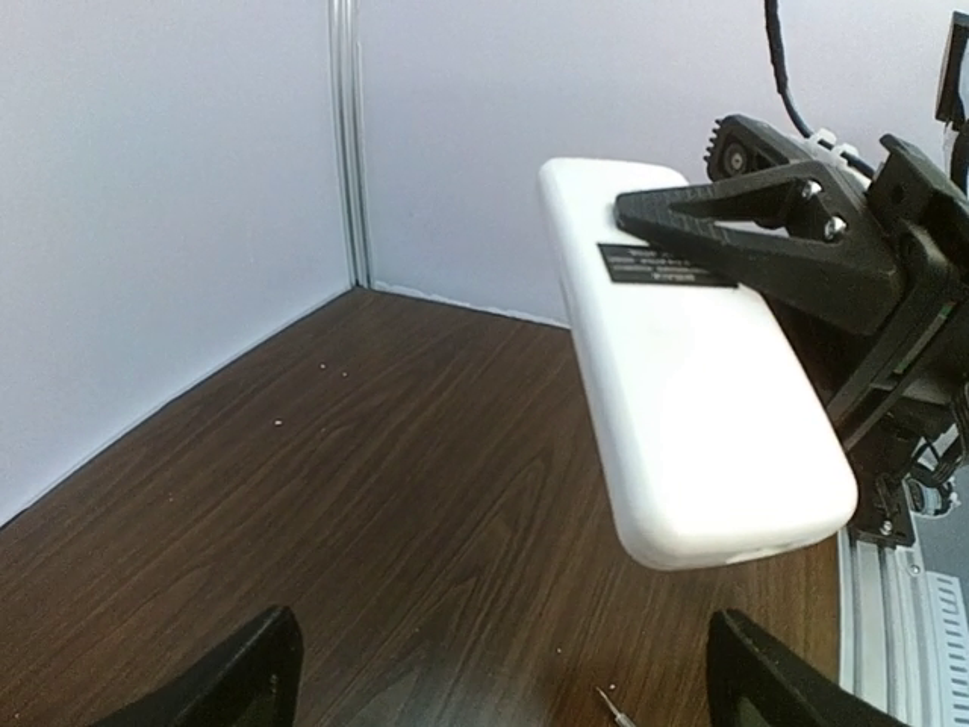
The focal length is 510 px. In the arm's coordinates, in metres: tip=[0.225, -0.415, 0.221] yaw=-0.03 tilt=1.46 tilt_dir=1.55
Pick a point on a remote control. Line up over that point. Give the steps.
Remote control: at (698, 408)
Going straight down, the gripper lands: below the image
Offset right in the image ≈ 0.039 m
Offset up in the image ≈ 0.028 m
Image right, in the arm's axes = (cos(yaw), sin(yaw)) = (cos(-0.03), sin(-0.03)) = (1.000, -0.030)
Image up, in the arm's axes = (-sin(yaw), cos(yaw)) = (0.030, 1.000)
Move = offset right × image right + offset up × image up = 0.039 × (1.000, -0.030) + 0.028 × (0.030, 1.000) = (0.040, 0.027) m
Goal = tip + move = (0.225, -0.415) + (0.040, 0.027) = (0.265, -0.388) m
Distance to move = √(0.040² + 0.027²) = 0.048 m
Already lined up (within 0.02 m)? 0.048 ≥ 0.02, so no
